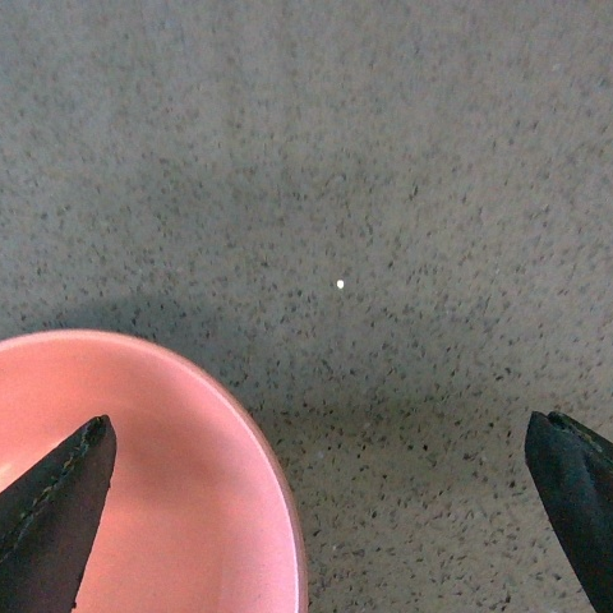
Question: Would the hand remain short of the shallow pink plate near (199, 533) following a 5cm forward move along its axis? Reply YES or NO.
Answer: NO

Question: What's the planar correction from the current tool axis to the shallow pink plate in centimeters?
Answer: 3.0 left, 8.3 down

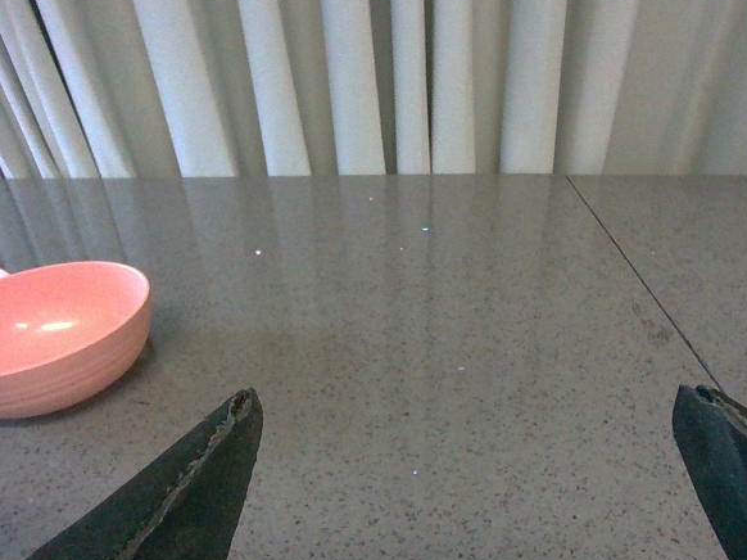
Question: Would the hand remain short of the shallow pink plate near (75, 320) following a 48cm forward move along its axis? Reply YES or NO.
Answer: NO

